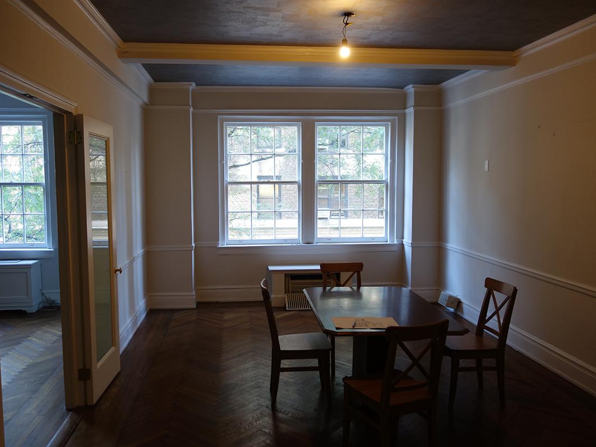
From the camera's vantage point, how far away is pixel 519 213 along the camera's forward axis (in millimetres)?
4389

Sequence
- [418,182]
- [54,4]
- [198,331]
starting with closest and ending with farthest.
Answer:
[54,4] < [198,331] < [418,182]

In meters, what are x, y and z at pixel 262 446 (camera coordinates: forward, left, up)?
(2.76, 0.22, -1.40)

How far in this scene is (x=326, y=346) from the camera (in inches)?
126

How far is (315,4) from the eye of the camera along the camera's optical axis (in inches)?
124

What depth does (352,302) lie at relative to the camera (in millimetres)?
3479

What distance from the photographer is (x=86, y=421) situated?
3.02 meters

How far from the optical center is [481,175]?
16.5 feet

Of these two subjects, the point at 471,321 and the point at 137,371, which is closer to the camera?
the point at 137,371

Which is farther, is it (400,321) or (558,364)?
(558,364)

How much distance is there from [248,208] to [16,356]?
3.21m

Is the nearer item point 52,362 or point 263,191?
point 52,362

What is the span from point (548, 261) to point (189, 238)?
13.2ft

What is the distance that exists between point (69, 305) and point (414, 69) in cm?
421

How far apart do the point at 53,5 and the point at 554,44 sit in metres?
3.92

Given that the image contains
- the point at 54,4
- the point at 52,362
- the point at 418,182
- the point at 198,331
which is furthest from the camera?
the point at 418,182

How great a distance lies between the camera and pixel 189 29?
364cm

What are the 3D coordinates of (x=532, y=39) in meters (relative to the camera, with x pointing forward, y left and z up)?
(3.99, -2.09, 1.64)

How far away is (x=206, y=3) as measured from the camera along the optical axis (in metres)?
3.10

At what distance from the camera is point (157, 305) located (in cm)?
575

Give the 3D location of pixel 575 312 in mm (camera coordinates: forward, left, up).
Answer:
(3725, -2291, -738)

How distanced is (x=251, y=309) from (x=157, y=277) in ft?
4.26

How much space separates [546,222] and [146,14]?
380 cm
